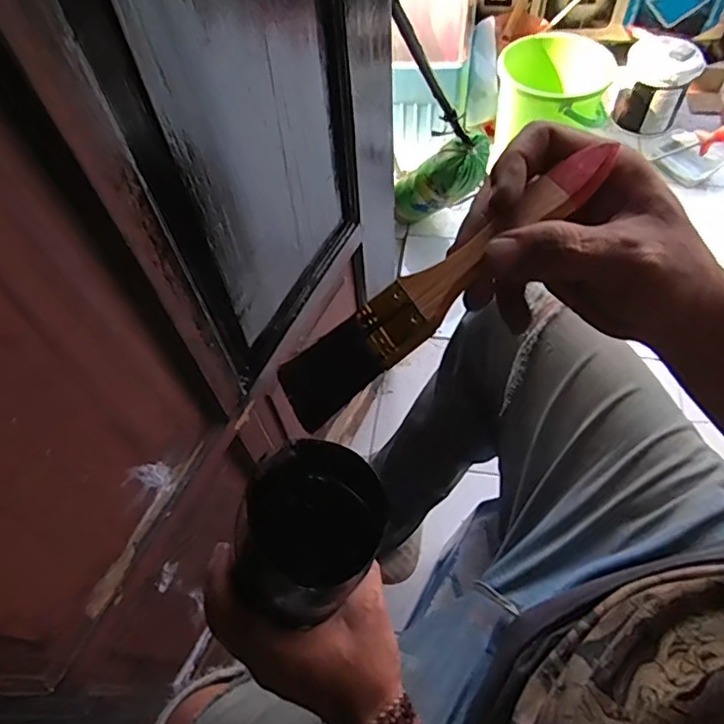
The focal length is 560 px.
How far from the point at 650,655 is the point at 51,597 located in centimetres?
42.6

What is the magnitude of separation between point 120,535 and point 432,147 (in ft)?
4.372

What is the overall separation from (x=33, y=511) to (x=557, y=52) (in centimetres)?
157.0

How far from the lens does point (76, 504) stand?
41.3 centimetres

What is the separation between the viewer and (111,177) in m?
0.340

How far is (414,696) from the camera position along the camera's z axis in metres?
0.420

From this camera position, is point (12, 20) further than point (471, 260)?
Yes

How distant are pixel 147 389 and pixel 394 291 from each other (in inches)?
10.10

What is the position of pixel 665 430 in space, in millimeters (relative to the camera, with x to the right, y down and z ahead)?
(249, 56, 461)

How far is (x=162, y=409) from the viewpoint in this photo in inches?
18.59

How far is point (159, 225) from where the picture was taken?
393 millimetres

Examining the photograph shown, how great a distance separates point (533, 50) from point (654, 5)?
51.0cm

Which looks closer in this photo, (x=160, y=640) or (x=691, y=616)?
(x=691, y=616)

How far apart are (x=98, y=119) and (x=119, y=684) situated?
537mm

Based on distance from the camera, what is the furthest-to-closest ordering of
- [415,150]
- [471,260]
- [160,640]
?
[415,150] > [160,640] > [471,260]

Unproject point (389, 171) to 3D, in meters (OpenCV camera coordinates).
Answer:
(0.036, -0.254, 0.748)

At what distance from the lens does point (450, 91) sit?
56.76 inches

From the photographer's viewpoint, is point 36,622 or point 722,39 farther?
point 722,39

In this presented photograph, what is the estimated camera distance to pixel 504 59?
140.8cm

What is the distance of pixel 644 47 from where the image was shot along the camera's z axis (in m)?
1.502

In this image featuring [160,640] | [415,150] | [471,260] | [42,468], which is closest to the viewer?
[471,260]

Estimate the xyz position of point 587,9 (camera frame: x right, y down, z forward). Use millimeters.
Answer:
(657, -1027, 1634)

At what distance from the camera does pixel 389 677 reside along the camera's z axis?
33.1cm
